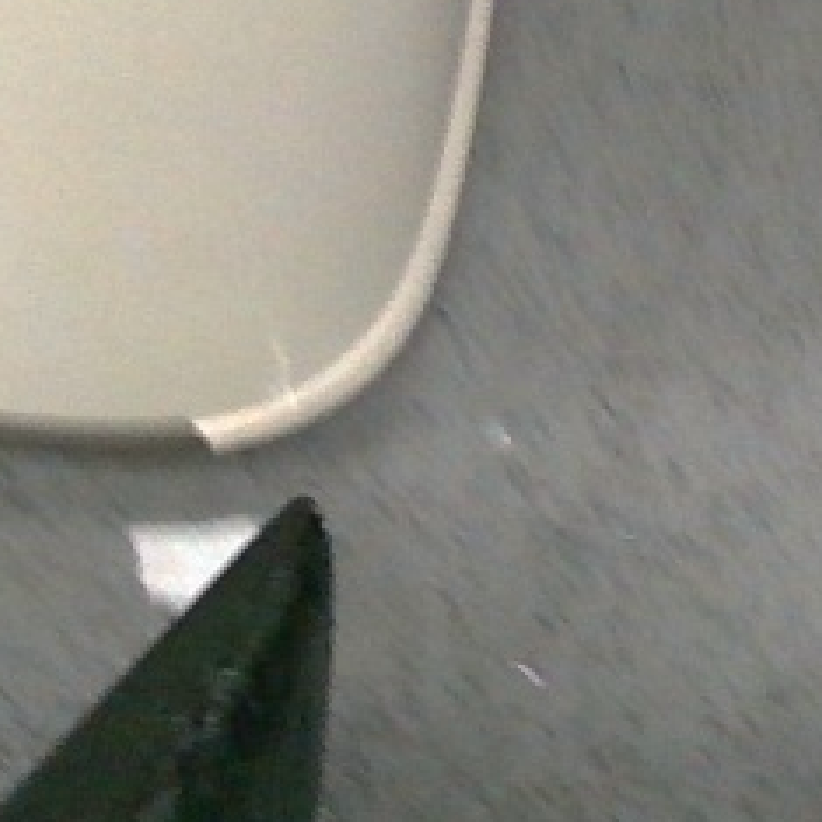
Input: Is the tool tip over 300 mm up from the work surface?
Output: Nope
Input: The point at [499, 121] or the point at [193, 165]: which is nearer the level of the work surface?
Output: The point at [499, 121]
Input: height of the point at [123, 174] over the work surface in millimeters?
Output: About 106 mm
